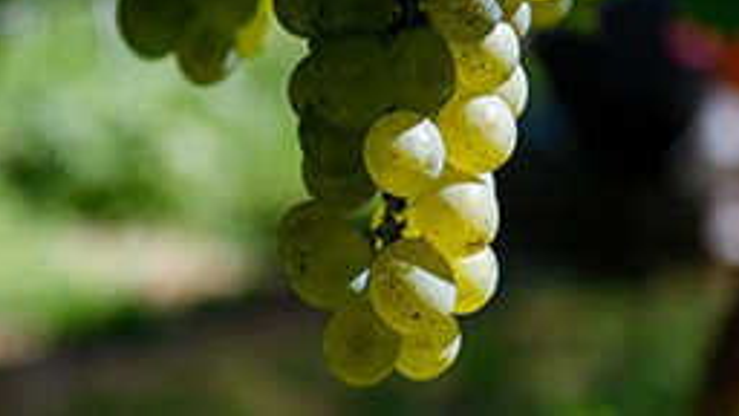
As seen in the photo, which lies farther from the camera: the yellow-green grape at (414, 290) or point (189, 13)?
point (189, 13)

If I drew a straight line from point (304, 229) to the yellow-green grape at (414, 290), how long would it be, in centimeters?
2.2 centimeters

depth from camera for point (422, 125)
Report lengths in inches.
15.9 inches

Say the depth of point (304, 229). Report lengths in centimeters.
41.2 centimeters

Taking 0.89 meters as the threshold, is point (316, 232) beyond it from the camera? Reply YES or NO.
NO

